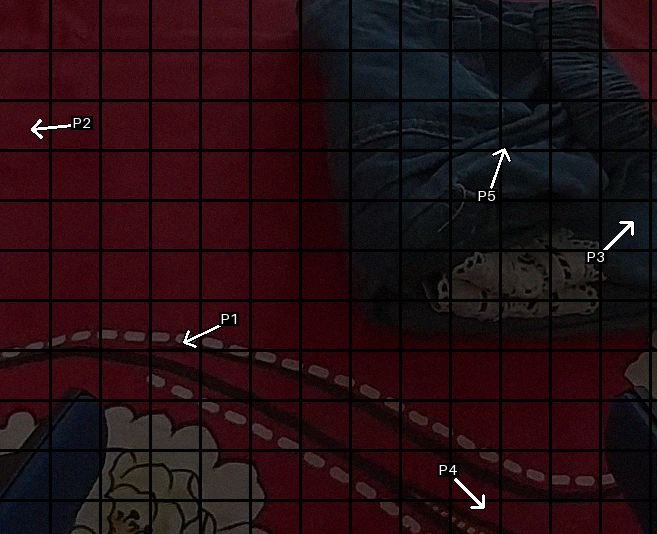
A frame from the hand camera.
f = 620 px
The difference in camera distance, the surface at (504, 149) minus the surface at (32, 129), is -5cm.
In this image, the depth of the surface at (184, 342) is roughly 20cm.
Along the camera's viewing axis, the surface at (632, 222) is 24cm out.
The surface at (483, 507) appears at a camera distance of 18cm.
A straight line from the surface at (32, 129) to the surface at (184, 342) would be 13cm long.
